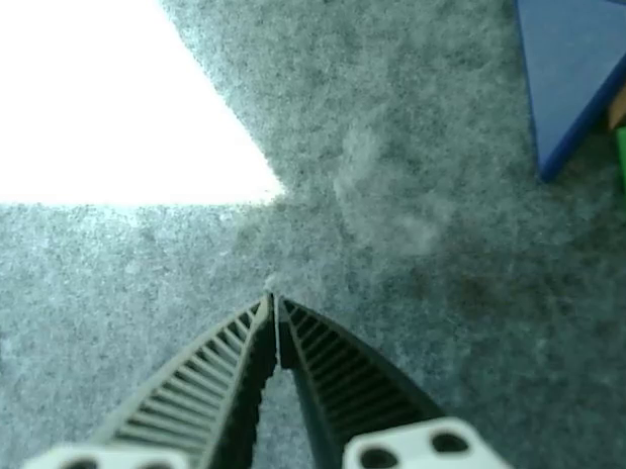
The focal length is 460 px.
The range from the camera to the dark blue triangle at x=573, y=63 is 12.0 centimeters.
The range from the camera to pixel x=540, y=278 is 12.7 centimeters.
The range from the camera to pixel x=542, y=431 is 12.0 centimeters.
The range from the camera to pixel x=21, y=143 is 20.2 centimeters.
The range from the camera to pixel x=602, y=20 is 11.3 centimeters.
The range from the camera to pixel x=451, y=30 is 14.8 centimeters.
